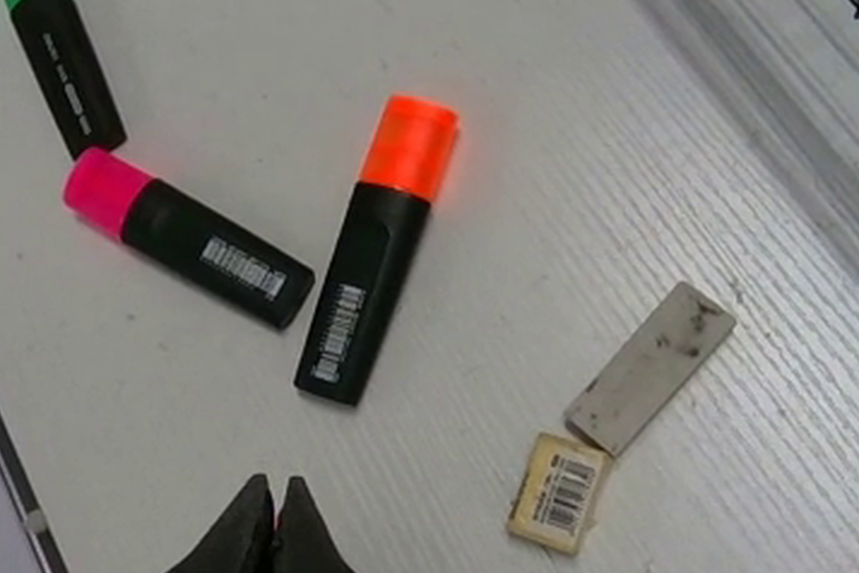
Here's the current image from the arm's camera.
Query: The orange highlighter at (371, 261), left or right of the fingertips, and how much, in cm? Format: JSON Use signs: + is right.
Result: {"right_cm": 2.4}
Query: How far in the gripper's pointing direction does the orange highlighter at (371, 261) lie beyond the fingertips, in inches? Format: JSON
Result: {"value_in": 6.0}
